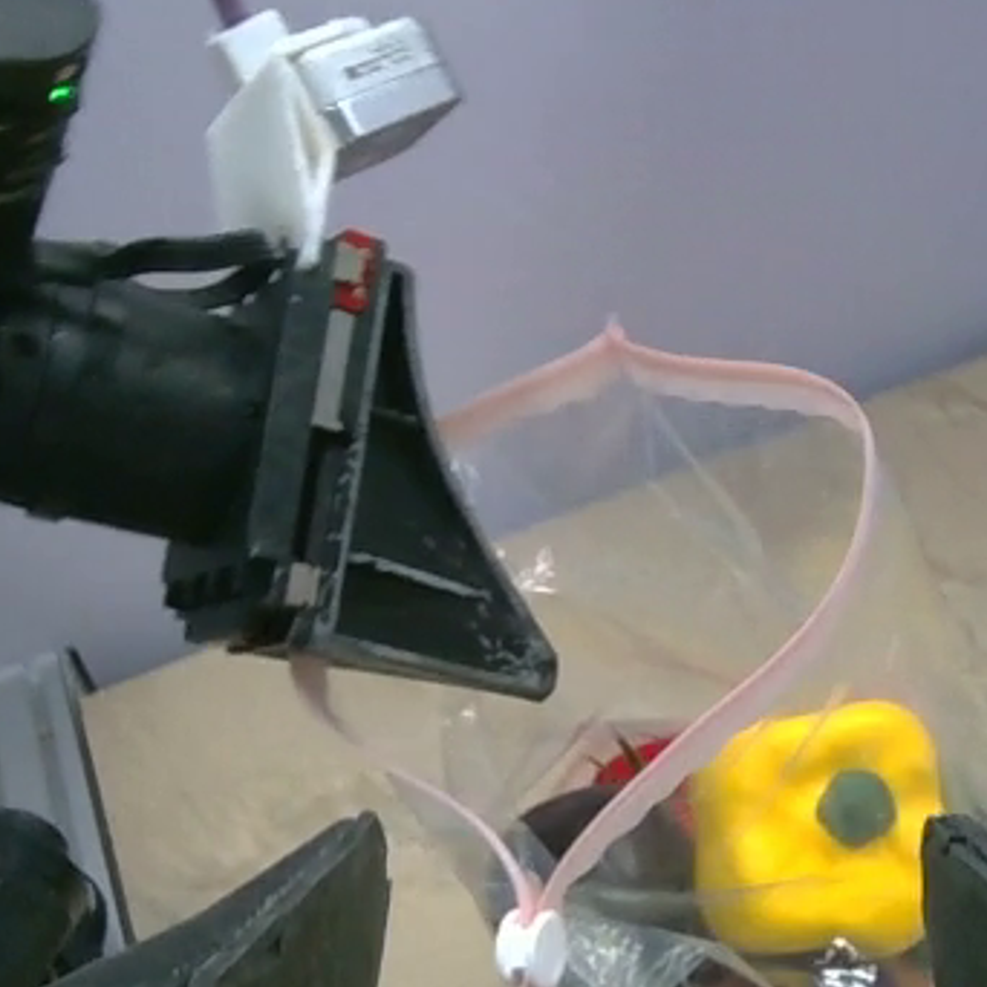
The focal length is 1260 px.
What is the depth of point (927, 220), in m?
0.843
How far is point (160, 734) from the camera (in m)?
0.673
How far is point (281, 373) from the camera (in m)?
0.286
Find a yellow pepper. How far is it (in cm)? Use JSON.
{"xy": [821, 792], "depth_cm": 33.6}
